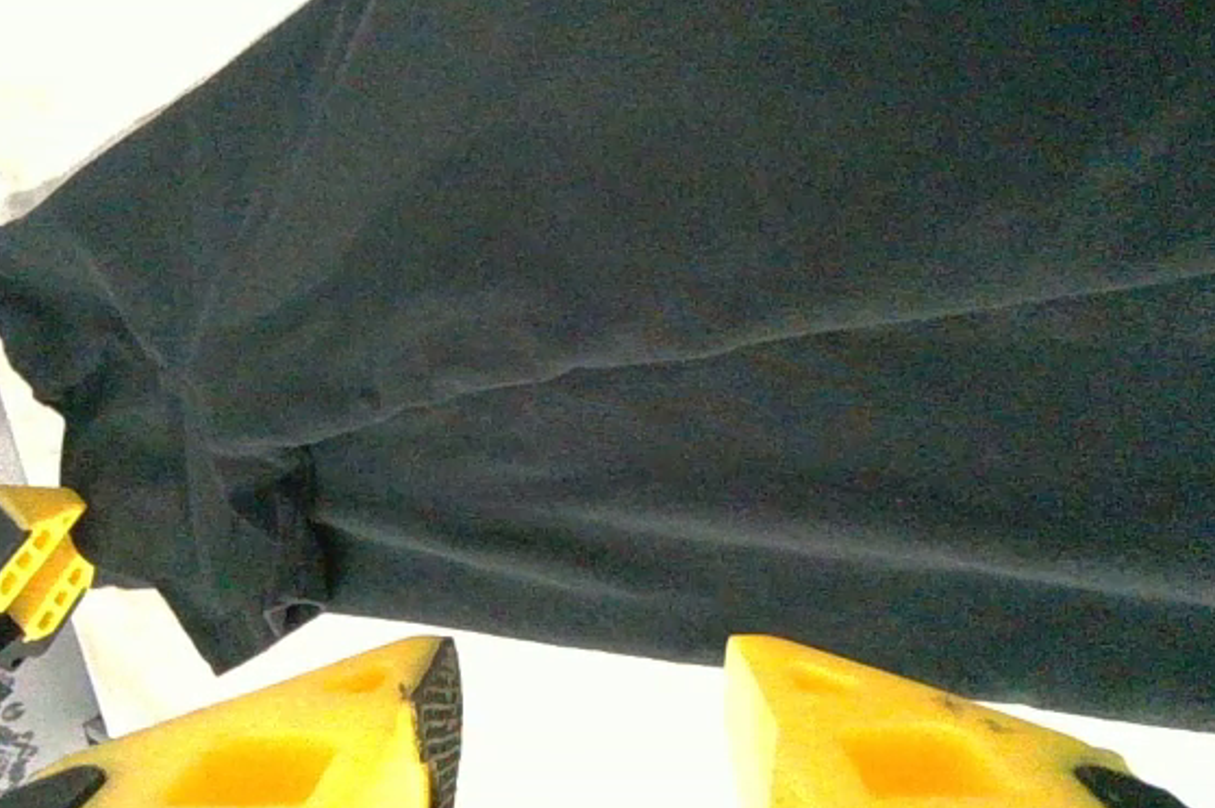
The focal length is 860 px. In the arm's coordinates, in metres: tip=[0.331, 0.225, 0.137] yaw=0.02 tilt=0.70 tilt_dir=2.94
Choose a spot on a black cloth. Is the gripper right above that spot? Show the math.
Black cloth: pixel (742, 231)
Going straight down, the gripper lands at: (947, 387)
Offset right in the picture ≈ -0.051 m
Offset up in the picture ≈ 0.028 m
Picture right, in the arm's axes = (cos(yaw), sin(yaw)) = (cos(0.02), sin(0.02)) = (1.000, 0.020)
Picture up, in the arm's axes = (-sin(yaw), cos(yaw)) = (-0.020, 1.000)
Move = offset right × picture right + offset up × picture up = -0.051 × (1.000, 0.020) + 0.028 × (-0.020, 1.000) = (-0.052, 0.027) m
Goal = tip + move = (0.331, 0.225) + (-0.052, 0.027) = (0.279, 0.252) m
Length of the move = √((-0.052)² + 0.027²) = 0.059 m
Lined up (within 0.02 m)? 0.059 ≥ 0.02, so no
